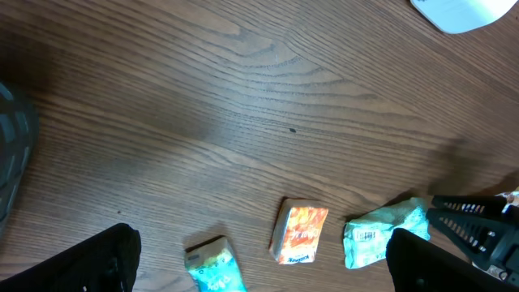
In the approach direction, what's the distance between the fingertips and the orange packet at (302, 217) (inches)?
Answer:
6.6 inches.
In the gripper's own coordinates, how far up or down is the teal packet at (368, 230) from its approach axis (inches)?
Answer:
6.9 inches down.
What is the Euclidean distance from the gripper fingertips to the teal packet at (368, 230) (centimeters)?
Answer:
29.3 centimeters.
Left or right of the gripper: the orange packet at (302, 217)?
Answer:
Right.
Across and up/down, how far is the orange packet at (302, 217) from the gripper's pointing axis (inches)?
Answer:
1.9 inches to the right / 5.3 inches down.
